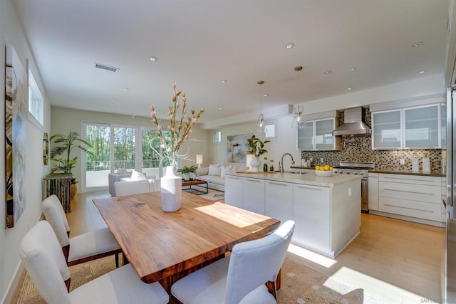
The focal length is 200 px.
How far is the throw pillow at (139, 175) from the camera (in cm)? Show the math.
Edges: (130, 178), (146, 178)
Physical size ≈ 37.4 cm
Apparent size = 146 - 130 = 16 px
Distance = focal length × physical size / apparent size = 200 × 37.4 / 16 = 467.5 cm
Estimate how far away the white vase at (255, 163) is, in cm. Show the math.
Edges: (253, 155), (252, 171)
Physical size ≈ 30.2 cm
Apparent size = √((253 - 252)² + (171 - 155)²) = 16 px
Distance = focal length × physical size / apparent size = 200 × 30.2 / 16 = 377.5 cm
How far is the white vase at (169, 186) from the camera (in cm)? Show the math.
Edges: (171, 165), (171, 212)
Physical size ≈ 39.5 cm
Apparent size = 212 - 165 = 47 px
Distance = focal length × physical size / apparent size = 200 × 39.5 / 47 = 168.1 cm
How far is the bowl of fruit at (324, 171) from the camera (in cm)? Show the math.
Edges: (314, 170), (333, 170)
Physical size ≈ 27.2 cm
Apparent size = 333 - 314 = 19 px
Distance = focal length × physical size / apparent size = 200 × 27.2 / 19 = 286.3 cm
